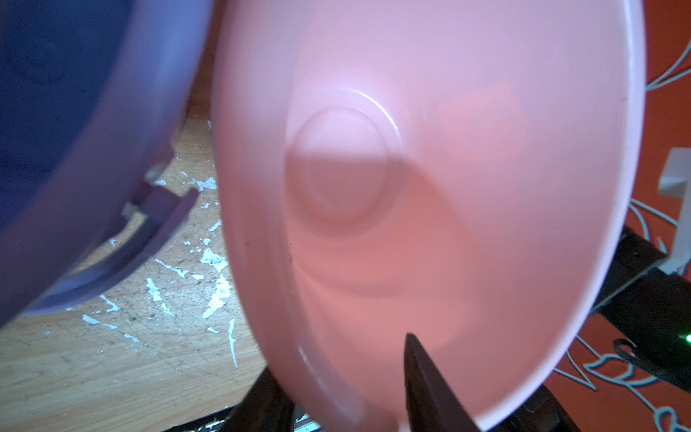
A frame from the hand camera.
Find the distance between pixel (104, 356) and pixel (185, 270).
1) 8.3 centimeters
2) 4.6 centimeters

1) 8.3 centimeters

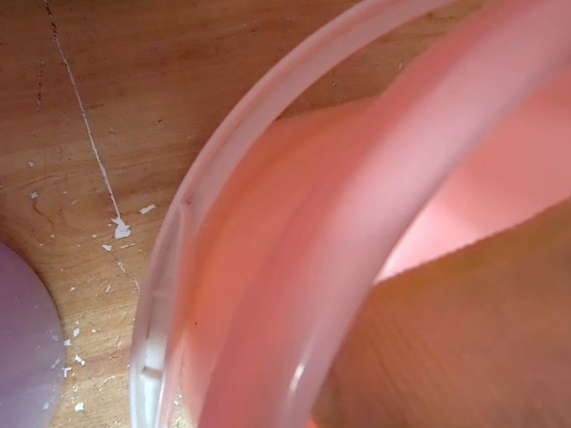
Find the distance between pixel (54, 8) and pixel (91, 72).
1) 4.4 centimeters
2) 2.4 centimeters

1) 4.4 centimeters

